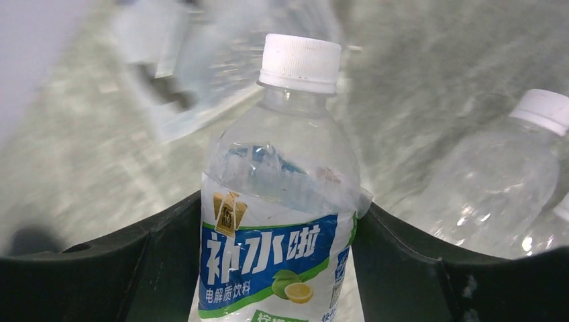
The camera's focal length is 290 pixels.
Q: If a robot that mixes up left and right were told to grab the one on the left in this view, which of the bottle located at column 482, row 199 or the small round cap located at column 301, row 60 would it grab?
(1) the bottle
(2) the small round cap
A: 1
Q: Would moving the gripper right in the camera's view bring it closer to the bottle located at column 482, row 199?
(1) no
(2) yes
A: 2
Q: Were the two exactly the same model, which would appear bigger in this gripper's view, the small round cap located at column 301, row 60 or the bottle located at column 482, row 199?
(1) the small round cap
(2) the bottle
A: 1
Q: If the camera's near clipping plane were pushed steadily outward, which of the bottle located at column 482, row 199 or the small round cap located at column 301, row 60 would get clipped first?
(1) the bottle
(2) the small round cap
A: 2
